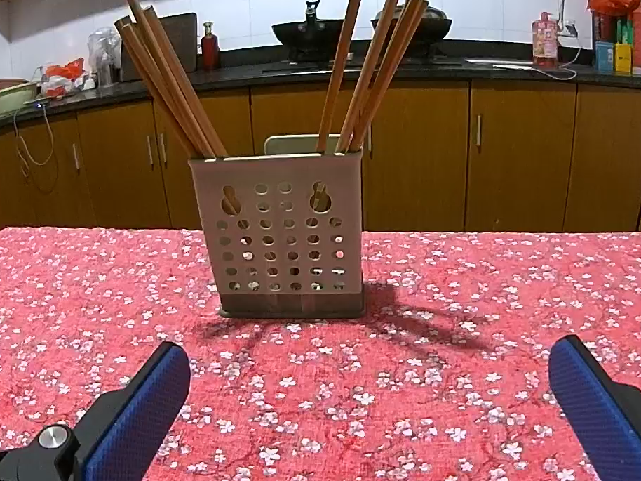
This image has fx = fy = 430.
Question: Give me the width of the pale perforated utensil holder, please. Report lengths in inches. Number only.
Answer: 5.1

Question: How do the wooden chopstick @ (x=369, y=58) and the pale perforated utensil holder compare, which is closer to the camera?
Answer: wooden chopstick

